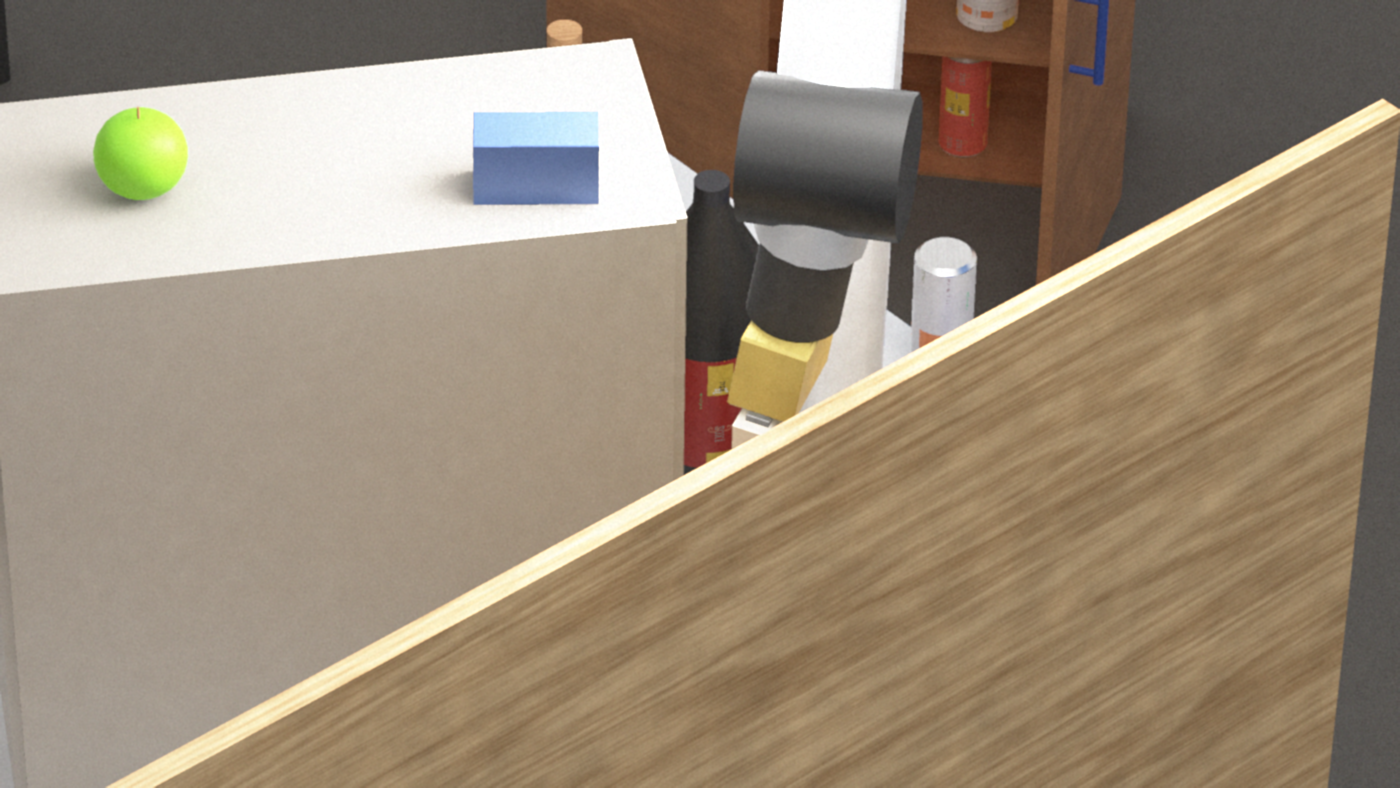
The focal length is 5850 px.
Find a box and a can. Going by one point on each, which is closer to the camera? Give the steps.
Box: at (536, 158), depth ≈ 437.8 cm
Can: at (942, 289), depth ≈ 500.7 cm
Comparison: 437.8 < 500.7
Closer: box
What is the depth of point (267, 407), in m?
4.43
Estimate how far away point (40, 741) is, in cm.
459.9
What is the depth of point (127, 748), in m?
4.62
